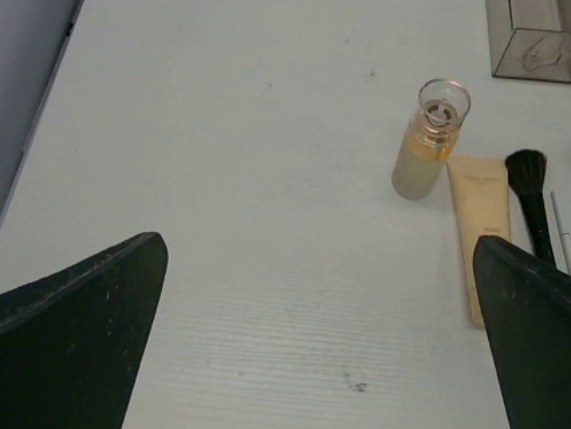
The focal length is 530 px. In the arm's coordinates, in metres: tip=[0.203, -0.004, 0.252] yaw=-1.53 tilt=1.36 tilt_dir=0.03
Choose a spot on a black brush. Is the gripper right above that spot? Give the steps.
Black brush: at (527, 165)
Where the gripper would land: (313, 369)
Offset right in the picture ≈ 0.175 m
Offset up in the picture ≈ 0.163 m
Picture right, in the arm's axes = (cos(yaw), sin(yaw)) = (cos(-1.53), sin(-1.53)) = (0.041, -0.999)
Picture up, in the arm's axes = (-sin(yaw), cos(yaw)) = (0.999, 0.041)
Move = offset right · picture right + offset up · picture up = 0.175 · (0.041, -0.999) + 0.163 · (0.999, 0.041) = (0.170, -0.168) m
New position = tip + move = (0.203, -0.004) + (0.170, -0.168) = (0.373, -0.172) m
Length of the move = √(0.170² + (-0.168)²) = 0.239 m
Lined up (within 0.02 m)? 0.239 ≥ 0.02, so no
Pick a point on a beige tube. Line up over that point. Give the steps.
Beige tube: at (480, 178)
Where the gripper would land: (313, 369)
Offset right in the picture ≈ 0.133 m
Offset up in the picture ≈ 0.149 m
Picture right, in the arm's axes = (cos(yaw), sin(yaw)) = (cos(-1.53), sin(-1.53)) = (0.041, -0.999)
Picture up, in the arm's axes = (-sin(yaw), cos(yaw)) = (0.999, 0.041)
Move = offset right · picture right + offset up · picture up = 0.133 · (0.041, -0.999) + 0.149 · (0.999, 0.041) = (0.154, -0.127) m
New position = tip + move = (0.203, -0.004) + (0.154, -0.127) = (0.357, -0.131) m
Length of the move = √(0.154² + (-0.127)²) = 0.200 m
Lined up already (within 0.02 m)? 0.200 ≥ 0.02, so no
